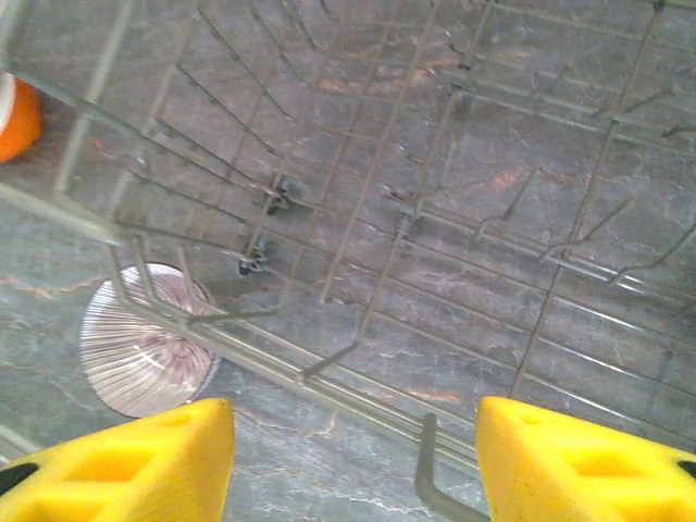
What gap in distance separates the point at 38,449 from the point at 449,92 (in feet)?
1.55

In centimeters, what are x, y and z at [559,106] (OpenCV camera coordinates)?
(15.9, -11.6, 32.4)

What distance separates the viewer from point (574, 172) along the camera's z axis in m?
0.32

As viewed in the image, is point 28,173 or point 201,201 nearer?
point 201,201

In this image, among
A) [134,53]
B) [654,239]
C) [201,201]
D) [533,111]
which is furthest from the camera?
[134,53]

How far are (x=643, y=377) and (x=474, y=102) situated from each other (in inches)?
9.27

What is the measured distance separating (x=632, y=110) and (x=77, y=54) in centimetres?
50.4

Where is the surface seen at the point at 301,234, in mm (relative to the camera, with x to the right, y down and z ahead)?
(-42, -19, 354)

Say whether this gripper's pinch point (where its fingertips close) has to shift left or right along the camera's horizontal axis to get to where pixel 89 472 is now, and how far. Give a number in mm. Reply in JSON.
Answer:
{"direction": "left", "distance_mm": 42}

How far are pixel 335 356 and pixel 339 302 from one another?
0.05 meters

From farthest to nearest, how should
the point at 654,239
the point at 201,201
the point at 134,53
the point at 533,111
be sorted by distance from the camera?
1. the point at 134,53
2. the point at 201,201
3. the point at 533,111
4. the point at 654,239

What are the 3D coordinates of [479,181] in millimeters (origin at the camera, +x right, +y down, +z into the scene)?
(98, -59, 329)

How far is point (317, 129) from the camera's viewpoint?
0.36 meters

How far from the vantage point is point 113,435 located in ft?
0.24

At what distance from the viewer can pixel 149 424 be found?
77 mm

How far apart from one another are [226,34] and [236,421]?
34.4 centimetres

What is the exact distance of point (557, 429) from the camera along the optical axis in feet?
0.24

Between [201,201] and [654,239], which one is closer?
[654,239]

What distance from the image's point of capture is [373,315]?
33.3 cm

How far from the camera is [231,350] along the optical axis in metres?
0.19

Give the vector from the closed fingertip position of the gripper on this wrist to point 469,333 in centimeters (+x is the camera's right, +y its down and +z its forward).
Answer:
(8.7, 2.2, 22.5)

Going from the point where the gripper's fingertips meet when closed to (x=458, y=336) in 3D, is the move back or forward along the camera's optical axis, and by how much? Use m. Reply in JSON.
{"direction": "forward", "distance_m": 0.227}

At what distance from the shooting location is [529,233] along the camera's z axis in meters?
0.32

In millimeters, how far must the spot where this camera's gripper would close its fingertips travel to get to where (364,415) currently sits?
97

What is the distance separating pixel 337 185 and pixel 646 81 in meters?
0.24

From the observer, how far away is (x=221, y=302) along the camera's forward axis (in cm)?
36.2

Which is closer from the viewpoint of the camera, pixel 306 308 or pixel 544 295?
pixel 544 295
